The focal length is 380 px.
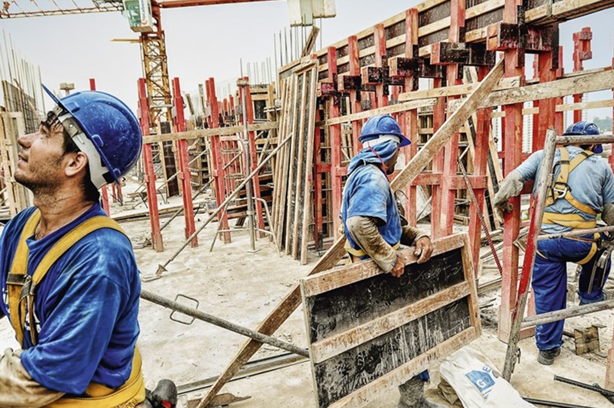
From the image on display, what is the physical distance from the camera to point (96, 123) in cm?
151

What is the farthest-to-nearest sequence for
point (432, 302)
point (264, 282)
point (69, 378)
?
point (264, 282), point (432, 302), point (69, 378)

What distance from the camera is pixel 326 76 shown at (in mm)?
8414

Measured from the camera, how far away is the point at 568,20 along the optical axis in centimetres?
423

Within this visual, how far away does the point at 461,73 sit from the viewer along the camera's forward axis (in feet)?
20.8

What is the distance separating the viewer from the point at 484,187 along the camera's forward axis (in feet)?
15.8

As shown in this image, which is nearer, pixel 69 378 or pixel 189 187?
pixel 69 378

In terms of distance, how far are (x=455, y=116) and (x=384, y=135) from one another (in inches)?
24.6

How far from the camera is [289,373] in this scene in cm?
433

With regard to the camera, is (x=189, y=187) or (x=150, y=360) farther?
(x=189, y=187)

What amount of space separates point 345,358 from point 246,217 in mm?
9504

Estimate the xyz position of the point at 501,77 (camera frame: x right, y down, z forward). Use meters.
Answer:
(2.07, -1.36, 4.33)

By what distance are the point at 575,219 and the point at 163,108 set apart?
25967mm

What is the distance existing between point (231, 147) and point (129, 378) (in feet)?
50.6

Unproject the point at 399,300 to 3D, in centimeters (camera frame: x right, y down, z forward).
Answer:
(71, 75, 308)

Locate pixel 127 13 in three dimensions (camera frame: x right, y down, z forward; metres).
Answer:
(-11.96, -12.58, 24.65)

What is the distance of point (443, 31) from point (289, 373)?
4839 mm

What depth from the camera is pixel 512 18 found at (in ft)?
14.1

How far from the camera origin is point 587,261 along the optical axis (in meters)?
4.63

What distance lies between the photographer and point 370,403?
3793 mm

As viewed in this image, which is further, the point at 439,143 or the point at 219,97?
the point at 219,97

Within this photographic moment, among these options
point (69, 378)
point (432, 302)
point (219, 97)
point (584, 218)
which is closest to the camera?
point (69, 378)

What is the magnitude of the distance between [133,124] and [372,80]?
5278 millimetres
